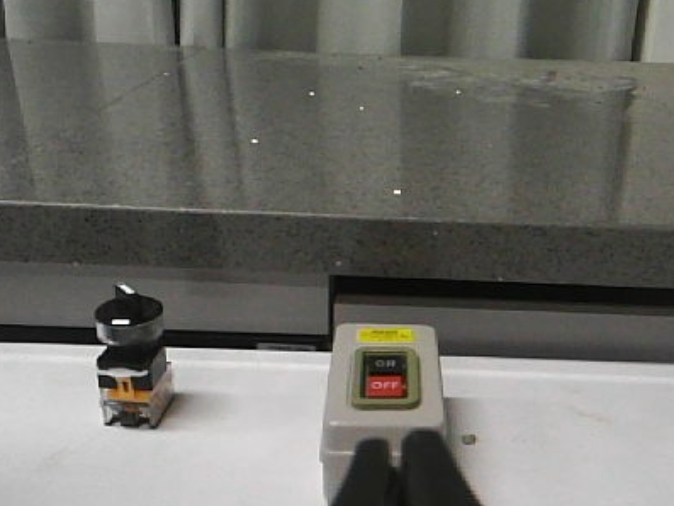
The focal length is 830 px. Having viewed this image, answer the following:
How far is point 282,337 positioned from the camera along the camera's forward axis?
548 millimetres

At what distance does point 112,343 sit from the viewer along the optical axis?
443mm

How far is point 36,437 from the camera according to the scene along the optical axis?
45.5 cm

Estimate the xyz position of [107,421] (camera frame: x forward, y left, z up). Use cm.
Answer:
(46.4, 12.4, -9.2)

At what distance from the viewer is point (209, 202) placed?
514 mm

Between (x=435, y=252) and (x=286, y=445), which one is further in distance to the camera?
(x=435, y=252)

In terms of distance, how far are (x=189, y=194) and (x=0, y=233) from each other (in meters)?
0.111

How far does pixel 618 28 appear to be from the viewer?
1.047 m

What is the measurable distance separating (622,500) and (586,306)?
14.7 centimetres

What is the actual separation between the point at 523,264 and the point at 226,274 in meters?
0.182

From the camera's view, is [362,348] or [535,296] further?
[535,296]

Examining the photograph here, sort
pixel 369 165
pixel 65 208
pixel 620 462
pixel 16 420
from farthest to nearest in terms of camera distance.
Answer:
pixel 369 165 > pixel 65 208 > pixel 16 420 > pixel 620 462

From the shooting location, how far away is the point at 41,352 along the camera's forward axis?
54.1 centimetres

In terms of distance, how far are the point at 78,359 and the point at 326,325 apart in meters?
0.155

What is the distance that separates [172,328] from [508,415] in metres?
0.223

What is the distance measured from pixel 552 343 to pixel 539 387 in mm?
44

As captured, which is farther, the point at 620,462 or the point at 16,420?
the point at 16,420

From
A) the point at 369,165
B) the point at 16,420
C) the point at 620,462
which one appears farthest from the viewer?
the point at 369,165

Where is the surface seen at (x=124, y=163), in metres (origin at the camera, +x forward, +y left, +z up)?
(0.588, 0.145, 0.061)

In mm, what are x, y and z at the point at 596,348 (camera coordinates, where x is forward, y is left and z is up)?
(532, -168, -62)

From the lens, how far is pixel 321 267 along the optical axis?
50.9cm

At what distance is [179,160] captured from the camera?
59.9cm

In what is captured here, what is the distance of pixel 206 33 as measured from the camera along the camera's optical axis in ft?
3.451
